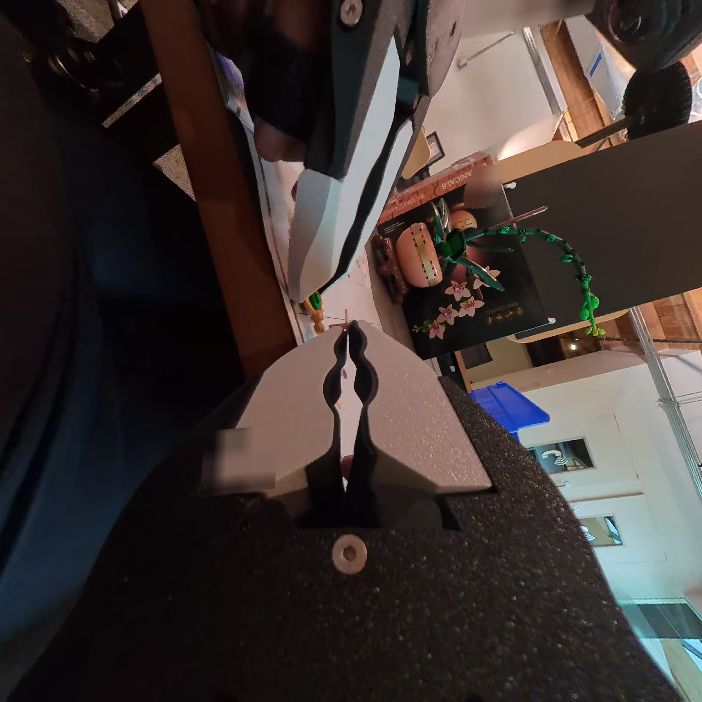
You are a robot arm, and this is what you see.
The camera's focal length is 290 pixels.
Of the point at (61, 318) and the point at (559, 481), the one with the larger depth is the point at (559, 481).
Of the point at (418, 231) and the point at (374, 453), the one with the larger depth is the point at (418, 231).
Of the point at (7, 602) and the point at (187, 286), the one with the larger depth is the point at (187, 286).
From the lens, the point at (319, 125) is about 9 centimetres away.
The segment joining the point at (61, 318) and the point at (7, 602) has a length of 10 centimetres.
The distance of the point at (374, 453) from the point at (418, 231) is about 34 centimetres.
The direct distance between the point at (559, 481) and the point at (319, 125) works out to 552 centimetres.
